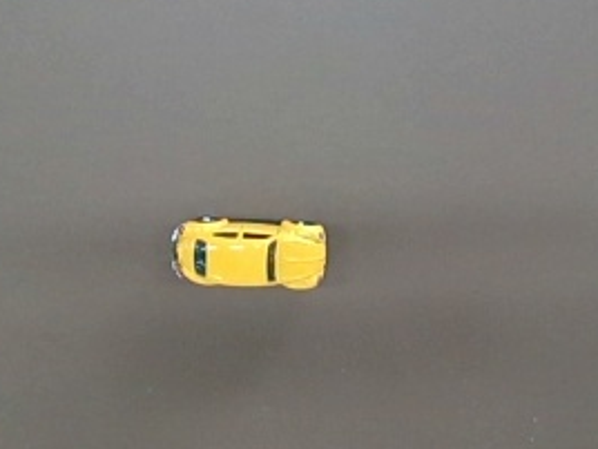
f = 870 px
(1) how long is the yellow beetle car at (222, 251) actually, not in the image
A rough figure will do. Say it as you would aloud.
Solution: eleven centimetres
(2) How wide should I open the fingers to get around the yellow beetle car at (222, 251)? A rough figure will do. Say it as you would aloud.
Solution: four centimetres
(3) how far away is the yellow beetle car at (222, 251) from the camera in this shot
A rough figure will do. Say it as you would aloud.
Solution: sixty centimetres
